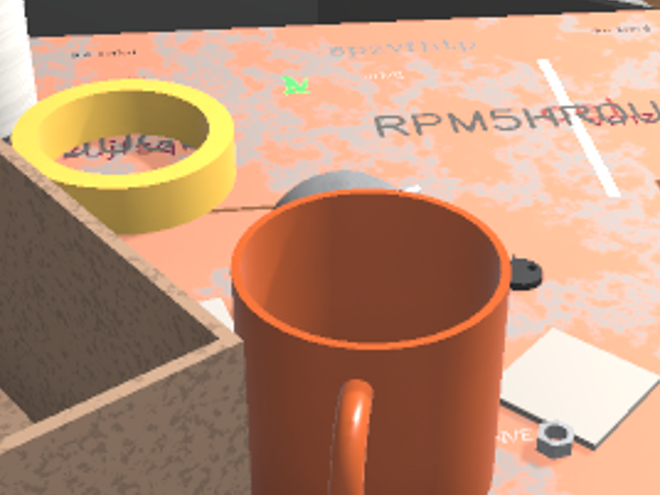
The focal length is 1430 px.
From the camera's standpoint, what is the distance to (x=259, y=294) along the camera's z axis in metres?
0.488

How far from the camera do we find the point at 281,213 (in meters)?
0.482

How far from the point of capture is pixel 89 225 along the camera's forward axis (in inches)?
16.37

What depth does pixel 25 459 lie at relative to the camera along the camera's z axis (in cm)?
34.3

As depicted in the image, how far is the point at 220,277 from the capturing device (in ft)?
1.972

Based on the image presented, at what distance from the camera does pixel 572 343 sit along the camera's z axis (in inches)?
21.93

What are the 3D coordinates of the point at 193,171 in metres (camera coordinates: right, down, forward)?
(-0.059, -0.033, 0.624)

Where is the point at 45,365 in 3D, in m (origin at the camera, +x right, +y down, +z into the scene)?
(-0.095, 0.040, 0.488)

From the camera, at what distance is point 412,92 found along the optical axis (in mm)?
735

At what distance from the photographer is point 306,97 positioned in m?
0.730

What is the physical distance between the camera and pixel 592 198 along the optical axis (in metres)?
0.652
